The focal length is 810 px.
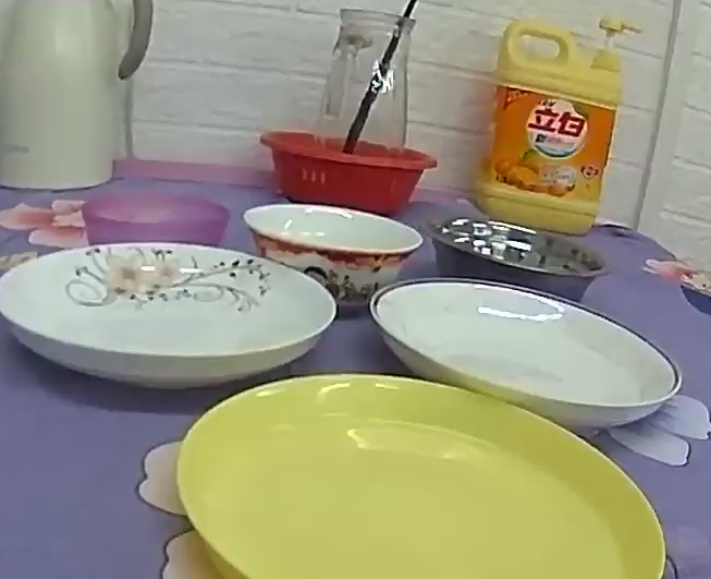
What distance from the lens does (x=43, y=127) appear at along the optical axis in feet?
2.549

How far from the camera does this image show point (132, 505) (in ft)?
0.920

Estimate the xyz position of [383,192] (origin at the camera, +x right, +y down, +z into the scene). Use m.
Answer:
(0.029, -0.099, 0.824)

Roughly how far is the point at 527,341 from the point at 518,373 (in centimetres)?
4.1

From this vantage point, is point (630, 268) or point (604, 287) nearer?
point (604, 287)

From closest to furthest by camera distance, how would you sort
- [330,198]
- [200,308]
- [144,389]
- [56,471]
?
[56,471] → [144,389] → [200,308] → [330,198]

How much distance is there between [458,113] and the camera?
0.998 m

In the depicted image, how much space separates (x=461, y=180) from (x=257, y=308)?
23.69 inches

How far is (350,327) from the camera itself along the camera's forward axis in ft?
1.625

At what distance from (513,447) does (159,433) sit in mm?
155

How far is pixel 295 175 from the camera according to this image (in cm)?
82.4

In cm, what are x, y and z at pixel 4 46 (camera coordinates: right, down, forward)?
(-35.5, -27.1, 77.4)

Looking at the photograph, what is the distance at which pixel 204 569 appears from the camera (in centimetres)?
25.3

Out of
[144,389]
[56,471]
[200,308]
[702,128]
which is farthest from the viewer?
[702,128]

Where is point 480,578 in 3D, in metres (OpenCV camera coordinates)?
(0.045, 0.099, 0.269)

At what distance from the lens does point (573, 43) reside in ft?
2.960

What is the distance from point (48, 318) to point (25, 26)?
479mm

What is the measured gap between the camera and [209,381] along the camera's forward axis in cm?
36.1

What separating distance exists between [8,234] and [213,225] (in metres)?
0.189

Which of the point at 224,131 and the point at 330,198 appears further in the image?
the point at 224,131

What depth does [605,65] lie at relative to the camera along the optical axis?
912 mm

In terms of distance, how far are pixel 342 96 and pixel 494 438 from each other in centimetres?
52.1

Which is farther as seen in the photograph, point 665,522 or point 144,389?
point 144,389
